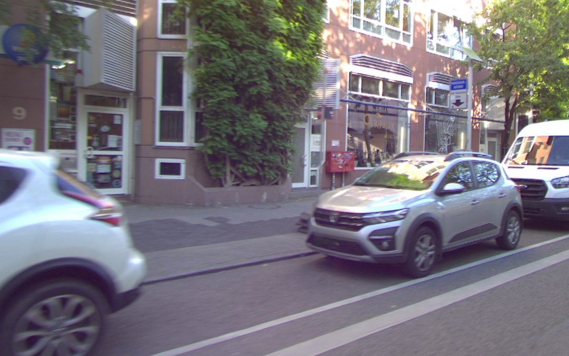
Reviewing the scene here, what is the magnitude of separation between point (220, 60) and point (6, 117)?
487cm

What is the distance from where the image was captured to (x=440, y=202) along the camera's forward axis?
5.97 metres

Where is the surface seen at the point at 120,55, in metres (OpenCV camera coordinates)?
(-3.94, -2.87, 11.46)

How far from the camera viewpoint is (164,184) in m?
12.1

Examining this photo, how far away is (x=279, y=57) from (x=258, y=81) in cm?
100

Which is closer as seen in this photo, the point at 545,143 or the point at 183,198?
the point at 545,143

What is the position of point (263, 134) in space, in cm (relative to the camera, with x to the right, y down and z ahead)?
(-58, -117, 1287)

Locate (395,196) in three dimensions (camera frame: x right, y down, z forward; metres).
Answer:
(1.39, 0.23, 5.70)

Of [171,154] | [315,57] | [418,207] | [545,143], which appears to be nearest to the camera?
[418,207]

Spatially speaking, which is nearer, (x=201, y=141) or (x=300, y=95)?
(x=201, y=141)

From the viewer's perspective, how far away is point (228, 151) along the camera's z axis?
39.4 feet

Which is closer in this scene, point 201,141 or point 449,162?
point 449,162

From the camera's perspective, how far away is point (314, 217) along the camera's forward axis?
6.30m

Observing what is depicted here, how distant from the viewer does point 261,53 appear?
11.8 metres

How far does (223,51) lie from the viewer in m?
11.3

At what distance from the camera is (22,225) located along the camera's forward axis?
3177 millimetres

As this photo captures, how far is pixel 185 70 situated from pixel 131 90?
1.61 metres

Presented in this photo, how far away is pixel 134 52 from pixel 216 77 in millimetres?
2537

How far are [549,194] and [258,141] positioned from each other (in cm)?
716

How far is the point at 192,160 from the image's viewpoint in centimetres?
1205

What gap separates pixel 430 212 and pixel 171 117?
10144 millimetres

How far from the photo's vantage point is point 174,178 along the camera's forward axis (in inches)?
474

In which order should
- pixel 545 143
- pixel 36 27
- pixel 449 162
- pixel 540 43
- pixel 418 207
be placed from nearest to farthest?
pixel 418 207
pixel 449 162
pixel 36 27
pixel 545 143
pixel 540 43
